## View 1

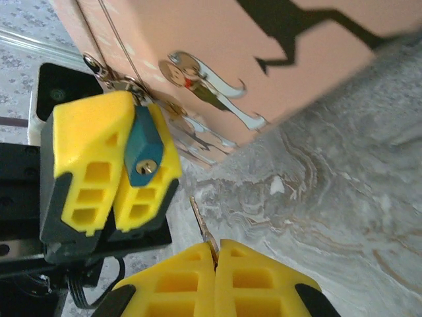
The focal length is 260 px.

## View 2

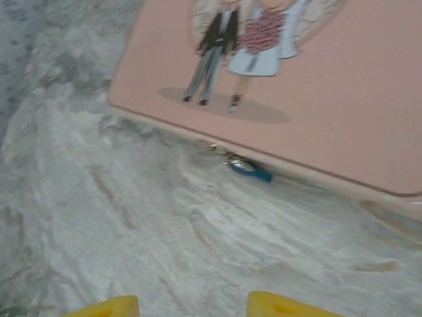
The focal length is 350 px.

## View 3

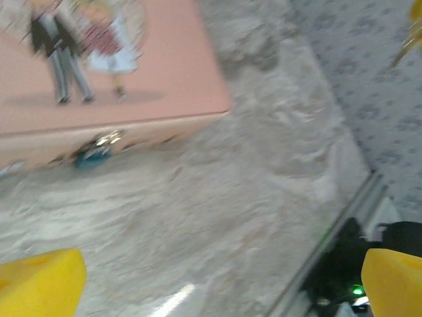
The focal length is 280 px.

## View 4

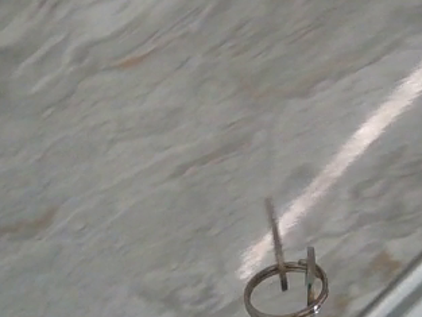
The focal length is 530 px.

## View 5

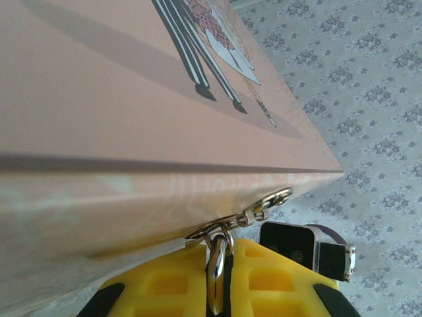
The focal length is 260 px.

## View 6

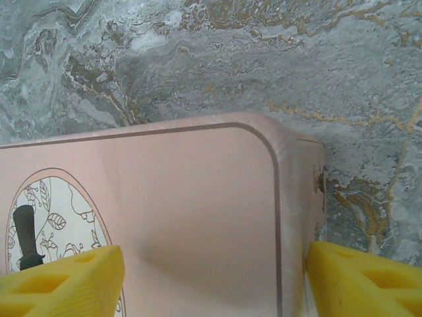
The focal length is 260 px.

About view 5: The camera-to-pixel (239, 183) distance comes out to 2.6 in.
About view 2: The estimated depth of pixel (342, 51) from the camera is 6.7 in.
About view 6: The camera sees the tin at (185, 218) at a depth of 3.3 in.
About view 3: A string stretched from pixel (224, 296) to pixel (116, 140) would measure 8.0 in.
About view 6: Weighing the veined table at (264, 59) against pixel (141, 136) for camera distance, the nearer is pixel (141, 136).
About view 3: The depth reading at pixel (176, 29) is 10.0 in.
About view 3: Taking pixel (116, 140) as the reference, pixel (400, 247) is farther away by 5.1 in.
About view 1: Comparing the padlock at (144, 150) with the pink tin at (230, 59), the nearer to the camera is the pink tin.
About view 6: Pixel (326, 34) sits 5.5 in from the camera.
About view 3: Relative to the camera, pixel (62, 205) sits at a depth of 9.3 in.
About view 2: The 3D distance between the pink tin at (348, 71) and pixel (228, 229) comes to 6.2 in.
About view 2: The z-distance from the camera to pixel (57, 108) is 20.4 in.
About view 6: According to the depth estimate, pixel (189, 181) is 3.3 in from the camera.
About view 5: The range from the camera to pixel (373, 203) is 22.2 in.
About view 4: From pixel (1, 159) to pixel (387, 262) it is 8.0 in.
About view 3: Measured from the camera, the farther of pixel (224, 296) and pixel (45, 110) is pixel (224, 296).
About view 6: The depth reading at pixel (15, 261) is 6.2 in.
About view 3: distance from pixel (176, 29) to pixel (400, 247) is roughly 14.4 in
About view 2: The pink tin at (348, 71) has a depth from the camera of 6.5 in.
